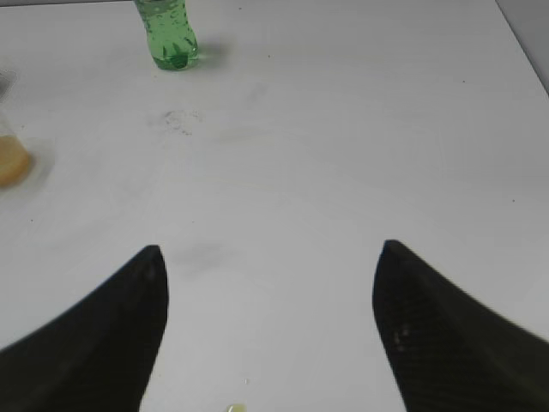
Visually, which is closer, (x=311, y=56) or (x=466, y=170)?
(x=466, y=170)

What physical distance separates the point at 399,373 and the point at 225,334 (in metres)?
0.25

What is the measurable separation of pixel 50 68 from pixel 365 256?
475 millimetres

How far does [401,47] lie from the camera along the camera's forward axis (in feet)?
1.79

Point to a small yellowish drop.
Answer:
(233, 408)

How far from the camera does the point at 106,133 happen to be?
0.48 meters

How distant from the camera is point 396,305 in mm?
106

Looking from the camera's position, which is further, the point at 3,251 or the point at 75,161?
the point at 75,161

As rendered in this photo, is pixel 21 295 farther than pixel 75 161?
No

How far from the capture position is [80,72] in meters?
0.55

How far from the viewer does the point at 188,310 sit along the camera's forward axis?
350mm

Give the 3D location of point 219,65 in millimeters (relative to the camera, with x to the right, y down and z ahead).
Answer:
(-74, -161, 546)

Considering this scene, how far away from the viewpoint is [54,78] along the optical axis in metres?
0.55

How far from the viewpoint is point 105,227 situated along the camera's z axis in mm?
402

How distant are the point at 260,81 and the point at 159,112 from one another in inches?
5.02

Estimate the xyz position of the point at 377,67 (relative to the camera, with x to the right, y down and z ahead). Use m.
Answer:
(0.125, -0.153, 0.525)

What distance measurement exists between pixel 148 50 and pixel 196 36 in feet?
0.22

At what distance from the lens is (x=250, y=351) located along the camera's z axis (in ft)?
1.08
